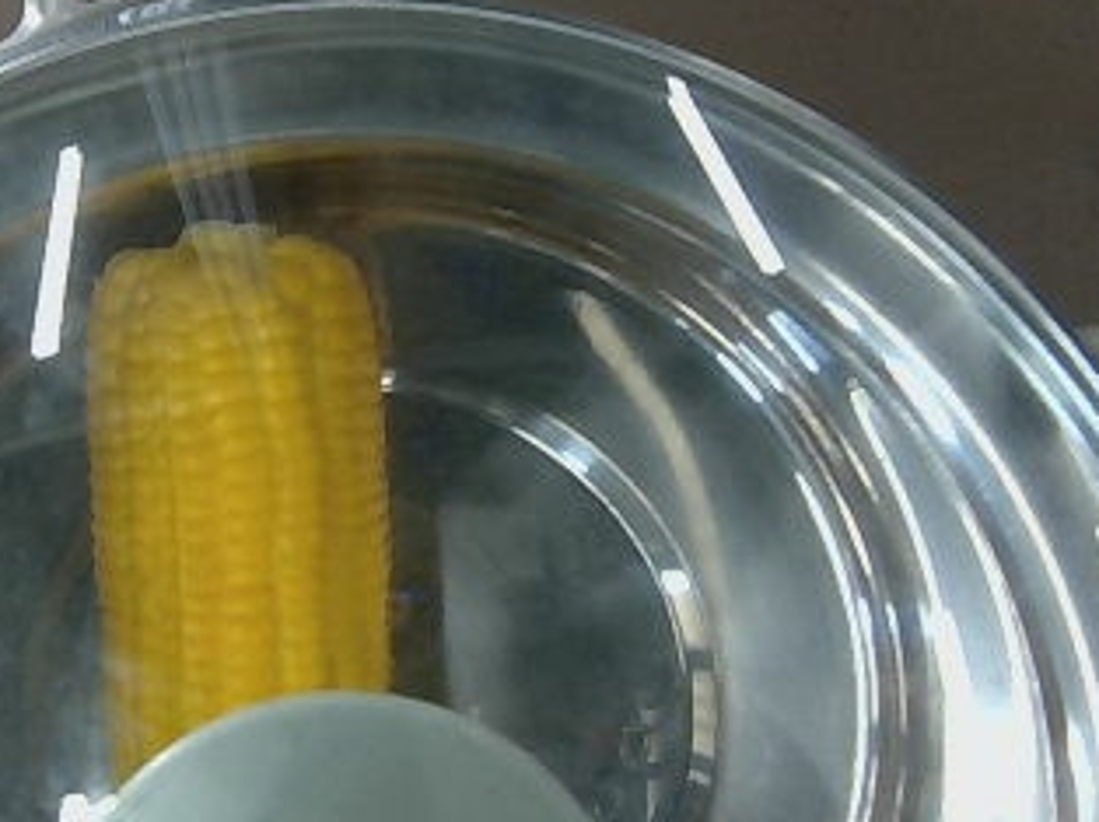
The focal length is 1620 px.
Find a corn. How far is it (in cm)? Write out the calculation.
Location: (229, 337)
Edge pixels: (96, 505), (386, 489)
Apparent span = √((386 − 96)² + (505 − 489)²) = 290 px
Real span ≈ 4.8 cm
Distance from the camera = focal length × real span / apparent span = 1620 × 4.8 / 290 = 26.8 cm
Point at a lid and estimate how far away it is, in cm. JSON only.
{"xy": [726, 487], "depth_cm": 27.8}
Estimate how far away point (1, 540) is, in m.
0.290
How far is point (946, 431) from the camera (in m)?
0.223
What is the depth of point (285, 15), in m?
0.213
